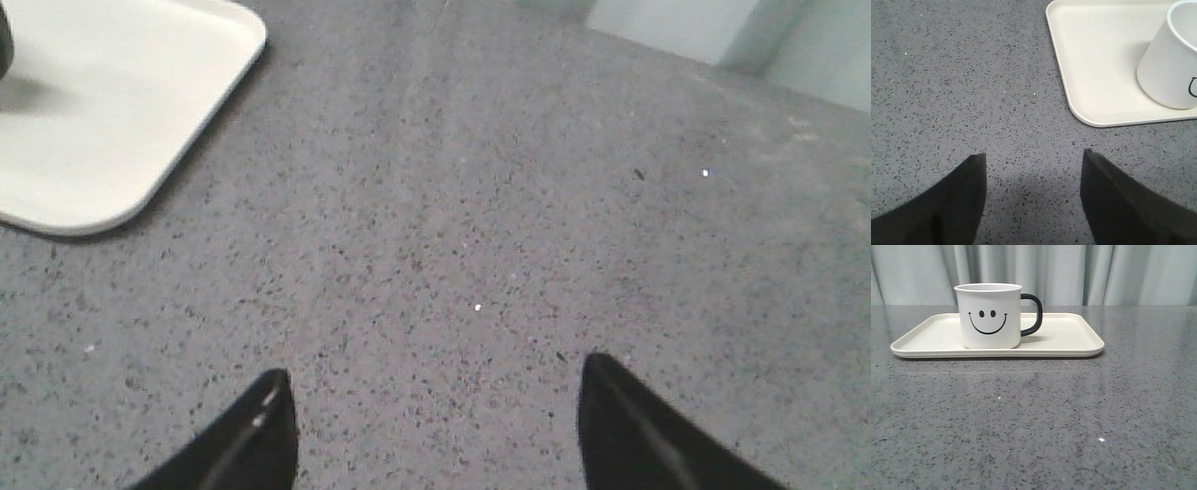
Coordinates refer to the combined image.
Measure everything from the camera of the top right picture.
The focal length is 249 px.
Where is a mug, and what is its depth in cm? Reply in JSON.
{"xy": [1172, 56], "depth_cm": 25.0}
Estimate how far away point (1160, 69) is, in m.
0.271
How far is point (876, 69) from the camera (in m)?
0.297
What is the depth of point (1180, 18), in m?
0.274
